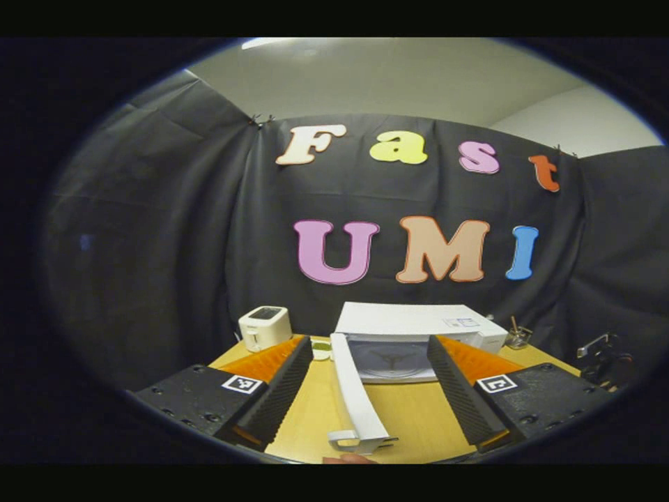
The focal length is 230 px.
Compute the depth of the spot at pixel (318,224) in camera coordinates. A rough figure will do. I'd say 74 cm.
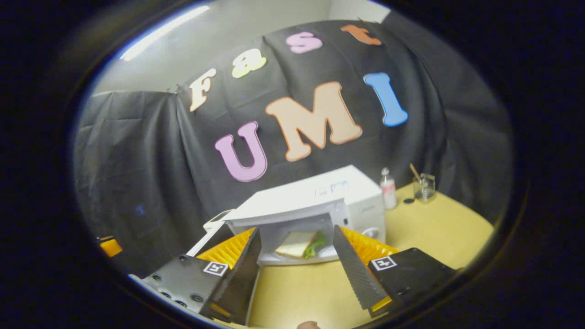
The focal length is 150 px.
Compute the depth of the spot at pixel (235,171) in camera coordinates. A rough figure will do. I'd say 74 cm.
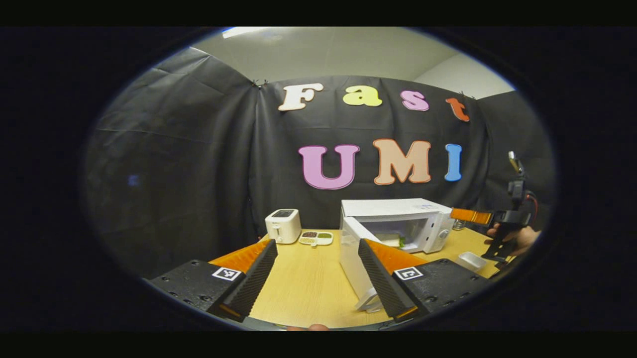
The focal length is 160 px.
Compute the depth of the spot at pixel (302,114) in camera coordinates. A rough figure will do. I'd say 80 cm.
